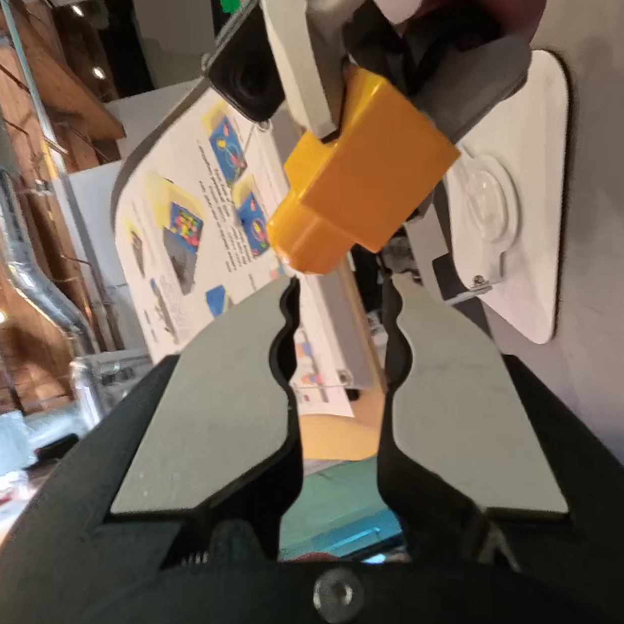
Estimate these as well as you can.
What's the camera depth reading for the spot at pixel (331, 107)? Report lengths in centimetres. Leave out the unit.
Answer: 10.3
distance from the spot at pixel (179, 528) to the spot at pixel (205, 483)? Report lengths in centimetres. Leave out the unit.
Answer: 0.7
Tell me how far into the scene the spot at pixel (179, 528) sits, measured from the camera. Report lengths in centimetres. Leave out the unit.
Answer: 6.2
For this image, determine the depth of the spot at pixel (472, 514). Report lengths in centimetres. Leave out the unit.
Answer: 6.0
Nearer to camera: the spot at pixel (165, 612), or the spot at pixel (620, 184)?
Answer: spot at pixel (165, 612)
